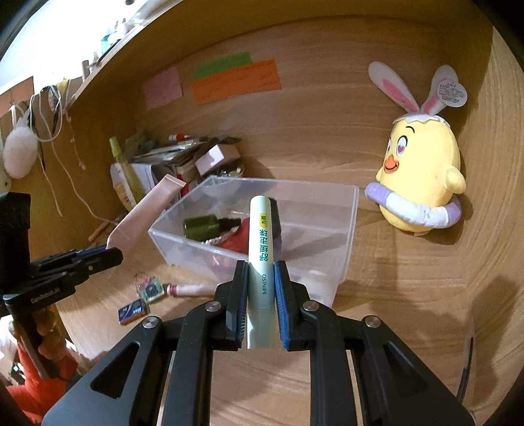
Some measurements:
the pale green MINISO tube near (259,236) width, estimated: 1.4cm.
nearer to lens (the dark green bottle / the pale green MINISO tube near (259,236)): The pale green MINISO tube.
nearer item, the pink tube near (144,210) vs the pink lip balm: The pink tube.
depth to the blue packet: 22.4cm.
